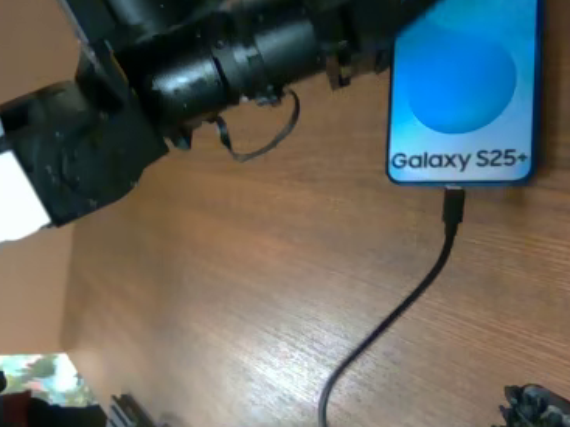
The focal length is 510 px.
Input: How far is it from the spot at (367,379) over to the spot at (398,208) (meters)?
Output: Looks like 0.118 meters.
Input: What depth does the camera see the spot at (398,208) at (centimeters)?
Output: Its depth is about 34.0 centimeters.
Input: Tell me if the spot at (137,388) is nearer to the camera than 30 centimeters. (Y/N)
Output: N
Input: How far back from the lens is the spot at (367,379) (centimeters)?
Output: That's 34.4 centimeters.
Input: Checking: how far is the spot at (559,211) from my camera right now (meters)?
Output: Depth: 0.261 meters.
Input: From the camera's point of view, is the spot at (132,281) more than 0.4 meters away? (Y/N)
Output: Y
